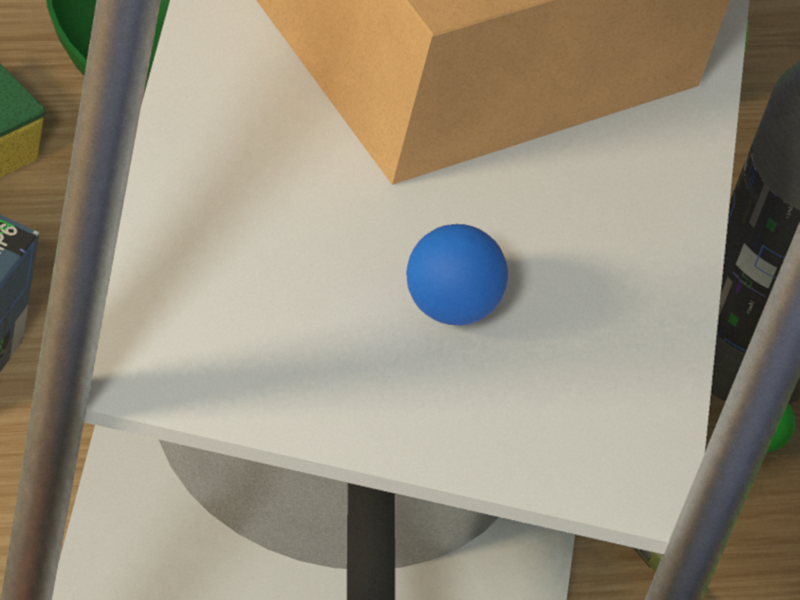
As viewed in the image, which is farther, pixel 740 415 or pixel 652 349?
pixel 652 349

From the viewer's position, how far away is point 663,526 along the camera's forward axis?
1.25 m

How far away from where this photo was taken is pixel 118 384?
1247 mm

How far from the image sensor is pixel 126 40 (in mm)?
1078

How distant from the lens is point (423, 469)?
4.093 feet

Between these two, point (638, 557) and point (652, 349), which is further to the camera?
point (638, 557)

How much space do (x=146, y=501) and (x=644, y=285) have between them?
0.38m

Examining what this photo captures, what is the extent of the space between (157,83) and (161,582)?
0.32 m

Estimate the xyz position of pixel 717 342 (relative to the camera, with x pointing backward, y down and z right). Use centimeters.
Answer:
(-171.4, 2.2, 16.5)

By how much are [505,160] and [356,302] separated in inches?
4.21

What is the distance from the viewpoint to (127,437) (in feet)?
5.37

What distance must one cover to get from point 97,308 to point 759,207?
0.54 m

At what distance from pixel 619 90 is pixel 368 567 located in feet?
0.79

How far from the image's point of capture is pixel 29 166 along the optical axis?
5.754 feet

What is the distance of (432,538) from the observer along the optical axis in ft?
5.27

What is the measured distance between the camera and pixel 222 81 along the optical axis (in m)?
1.36

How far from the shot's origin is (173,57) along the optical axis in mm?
1365

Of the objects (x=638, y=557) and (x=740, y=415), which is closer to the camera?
(x=740, y=415)

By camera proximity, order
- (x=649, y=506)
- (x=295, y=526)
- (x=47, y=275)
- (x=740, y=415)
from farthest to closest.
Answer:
(x=47, y=275) → (x=295, y=526) → (x=649, y=506) → (x=740, y=415)

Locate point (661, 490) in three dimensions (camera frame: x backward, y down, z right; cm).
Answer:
(-126.2, 7.3, 10.0)

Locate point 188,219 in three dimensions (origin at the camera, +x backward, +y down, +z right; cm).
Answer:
(-130.8, -3.2, -8.4)

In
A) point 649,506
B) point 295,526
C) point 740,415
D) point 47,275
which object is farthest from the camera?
point 47,275

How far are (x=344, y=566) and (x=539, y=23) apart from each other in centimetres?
39.1
